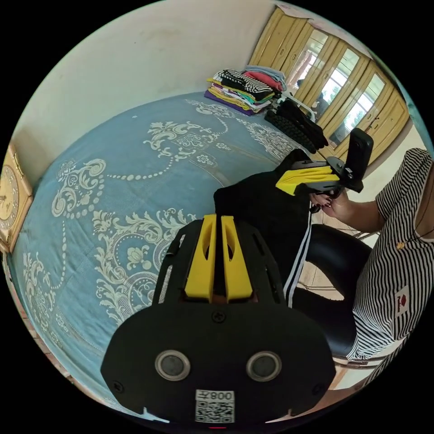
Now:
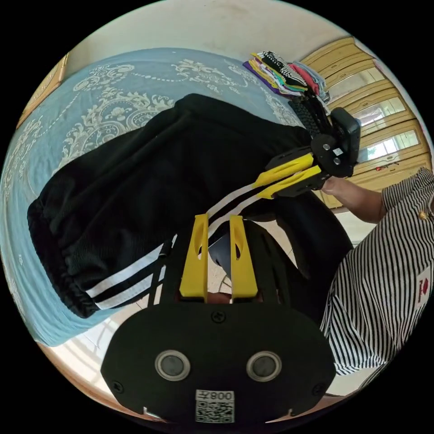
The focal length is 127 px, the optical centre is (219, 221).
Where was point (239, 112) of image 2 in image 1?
[250, 192]
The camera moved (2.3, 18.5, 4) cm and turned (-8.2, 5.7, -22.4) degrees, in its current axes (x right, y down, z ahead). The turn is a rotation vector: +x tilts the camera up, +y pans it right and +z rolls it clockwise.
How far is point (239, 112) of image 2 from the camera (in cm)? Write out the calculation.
Same point in image 1: (250, 192)
Lens distortion: too large to triangulate
Depth ≈ 23.7 cm
